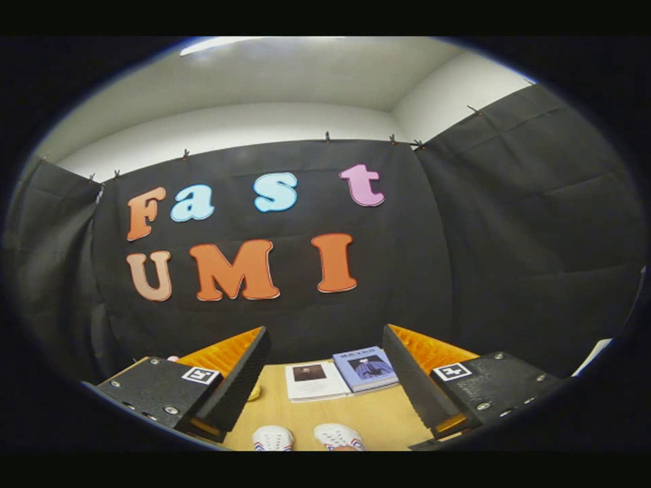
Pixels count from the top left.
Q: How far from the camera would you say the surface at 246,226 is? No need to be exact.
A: Maybe 83 cm.
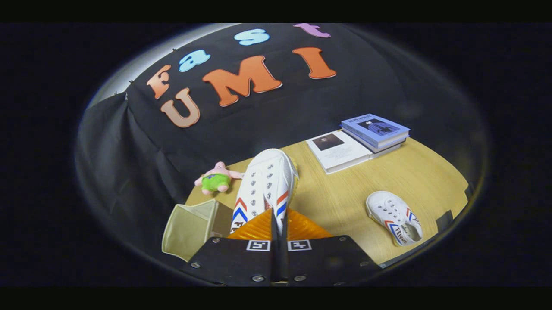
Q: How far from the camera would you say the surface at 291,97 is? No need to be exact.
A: Maybe 64 cm.
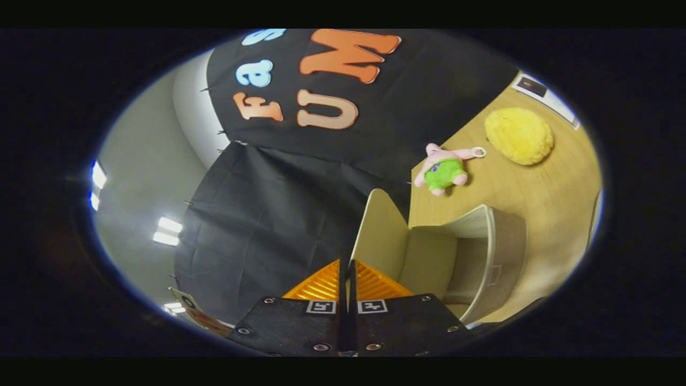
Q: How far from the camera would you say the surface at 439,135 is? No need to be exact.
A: Maybe 65 cm.
